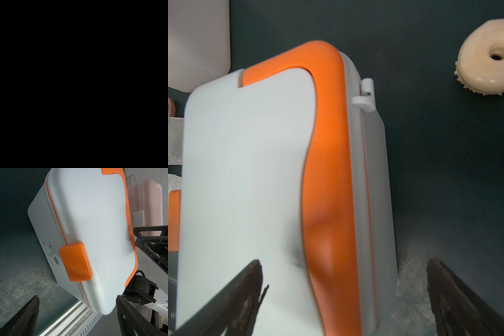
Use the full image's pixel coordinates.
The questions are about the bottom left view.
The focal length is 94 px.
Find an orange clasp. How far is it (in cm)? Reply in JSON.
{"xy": [75, 261], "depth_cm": 12.4}
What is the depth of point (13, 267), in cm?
19.7
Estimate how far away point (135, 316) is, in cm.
6.8
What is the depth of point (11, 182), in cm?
19.3
